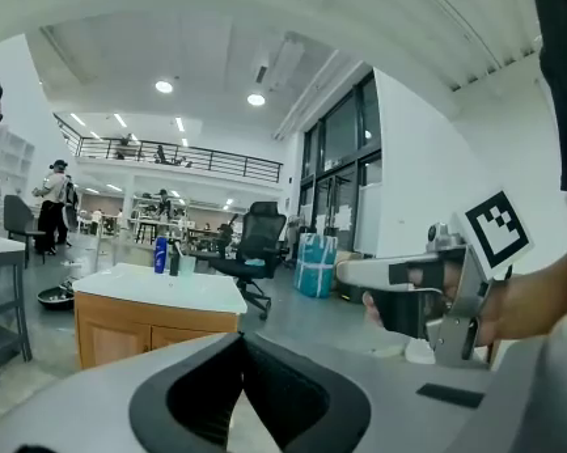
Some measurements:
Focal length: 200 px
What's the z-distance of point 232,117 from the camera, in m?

Its depth is about 6.130 meters.

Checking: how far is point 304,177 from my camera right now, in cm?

About 612.4 centimeters.

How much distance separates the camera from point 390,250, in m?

The depth is 2.651 meters.

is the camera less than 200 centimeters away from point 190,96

nope

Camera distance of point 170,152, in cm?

Close to 565.8 centimeters.

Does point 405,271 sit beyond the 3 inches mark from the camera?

yep

